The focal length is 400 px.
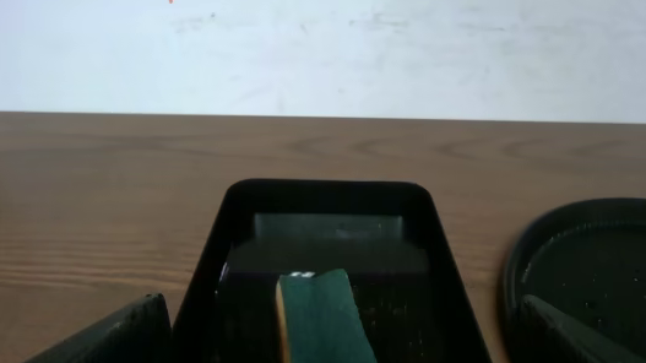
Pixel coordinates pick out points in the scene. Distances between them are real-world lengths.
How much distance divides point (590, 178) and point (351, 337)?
38.6 cm

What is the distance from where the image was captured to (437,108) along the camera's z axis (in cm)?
58.6

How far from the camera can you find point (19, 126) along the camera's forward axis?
22.49 inches

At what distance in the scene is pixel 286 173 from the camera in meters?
0.464

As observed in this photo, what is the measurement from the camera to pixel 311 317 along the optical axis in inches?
10.02

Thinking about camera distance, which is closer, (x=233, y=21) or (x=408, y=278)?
(x=408, y=278)

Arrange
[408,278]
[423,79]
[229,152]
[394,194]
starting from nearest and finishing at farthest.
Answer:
[408,278] < [394,194] < [229,152] < [423,79]

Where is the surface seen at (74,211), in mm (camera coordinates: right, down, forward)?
(-246, 30, 403)

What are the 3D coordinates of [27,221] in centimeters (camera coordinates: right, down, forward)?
(-28.1, 3.8, 39.0)

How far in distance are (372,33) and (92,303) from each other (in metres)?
0.436

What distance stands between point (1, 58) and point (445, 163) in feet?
2.021

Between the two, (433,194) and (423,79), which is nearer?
(433,194)

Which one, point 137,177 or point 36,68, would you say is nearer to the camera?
point 137,177

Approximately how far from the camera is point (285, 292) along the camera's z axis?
0.892ft

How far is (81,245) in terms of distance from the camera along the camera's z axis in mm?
361

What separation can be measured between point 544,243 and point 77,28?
616 mm

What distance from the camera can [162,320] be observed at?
9.5 cm

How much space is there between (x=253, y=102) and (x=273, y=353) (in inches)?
15.61

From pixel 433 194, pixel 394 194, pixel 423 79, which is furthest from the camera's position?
pixel 423 79

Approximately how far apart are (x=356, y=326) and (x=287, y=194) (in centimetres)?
15.5

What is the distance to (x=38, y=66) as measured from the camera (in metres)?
0.566

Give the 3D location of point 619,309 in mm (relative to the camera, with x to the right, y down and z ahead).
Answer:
(229, 99, 295)

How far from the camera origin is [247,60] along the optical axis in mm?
549
